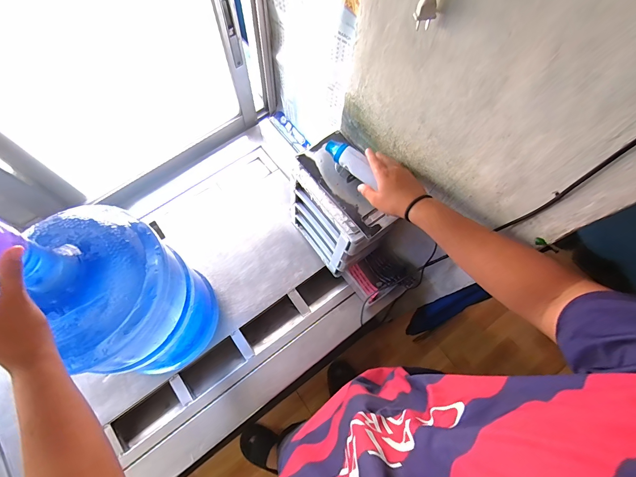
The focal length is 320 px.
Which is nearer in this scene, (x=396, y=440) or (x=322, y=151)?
(x=396, y=440)

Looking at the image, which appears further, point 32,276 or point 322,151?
point 322,151

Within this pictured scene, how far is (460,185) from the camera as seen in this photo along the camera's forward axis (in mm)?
518

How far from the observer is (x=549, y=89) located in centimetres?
34.6

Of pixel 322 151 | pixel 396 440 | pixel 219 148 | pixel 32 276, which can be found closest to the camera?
pixel 396 440

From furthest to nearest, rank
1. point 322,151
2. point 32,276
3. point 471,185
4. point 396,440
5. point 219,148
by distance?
point 219,148 > point 322,151 > point 471,185 > point 32,276 > point 396,440

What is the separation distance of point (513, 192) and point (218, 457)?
51.57 inches

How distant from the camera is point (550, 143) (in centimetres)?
37.5

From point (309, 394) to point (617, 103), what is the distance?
1.236 metres

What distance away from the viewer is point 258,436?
116.9 cm

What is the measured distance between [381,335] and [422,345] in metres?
0.175

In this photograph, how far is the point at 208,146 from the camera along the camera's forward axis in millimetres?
999

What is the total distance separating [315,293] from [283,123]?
54.1cm

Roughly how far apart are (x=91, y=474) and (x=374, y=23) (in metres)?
0.638

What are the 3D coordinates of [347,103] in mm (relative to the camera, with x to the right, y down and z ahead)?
(56, -264, 628)

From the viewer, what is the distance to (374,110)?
1.892ft

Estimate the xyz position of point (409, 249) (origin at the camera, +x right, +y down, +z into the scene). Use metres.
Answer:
(0.228, 0.027, 0.801)

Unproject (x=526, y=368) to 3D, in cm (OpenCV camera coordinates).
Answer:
(81.8, 51.1, 126.2)

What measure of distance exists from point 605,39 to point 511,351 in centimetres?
127.6

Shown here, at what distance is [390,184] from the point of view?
53.9 cm

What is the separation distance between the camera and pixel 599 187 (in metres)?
0.355

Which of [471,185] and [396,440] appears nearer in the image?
[396,440]

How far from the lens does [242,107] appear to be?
944 mm
